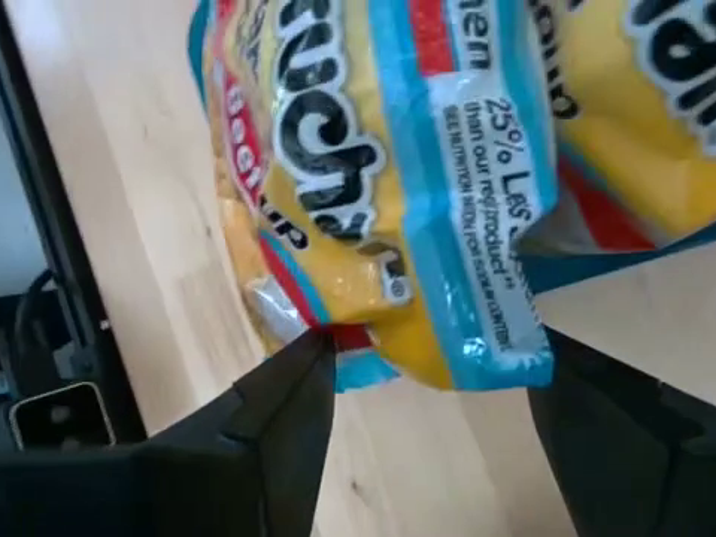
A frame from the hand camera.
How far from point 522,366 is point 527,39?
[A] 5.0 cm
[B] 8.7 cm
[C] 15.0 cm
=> A
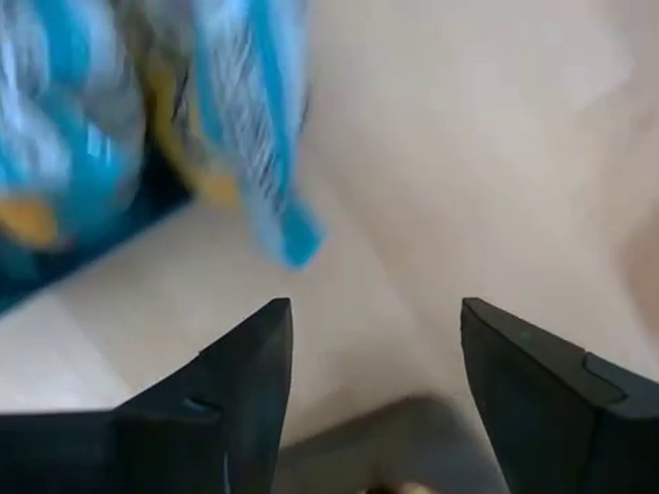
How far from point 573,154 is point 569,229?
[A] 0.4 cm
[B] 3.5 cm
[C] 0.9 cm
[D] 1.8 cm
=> B
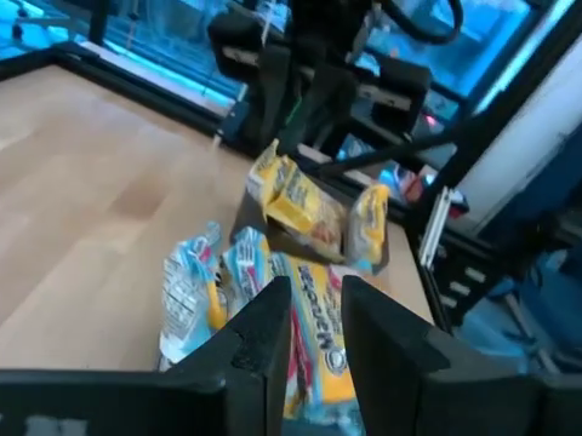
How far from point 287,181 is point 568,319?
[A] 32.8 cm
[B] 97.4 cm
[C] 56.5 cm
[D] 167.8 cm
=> D
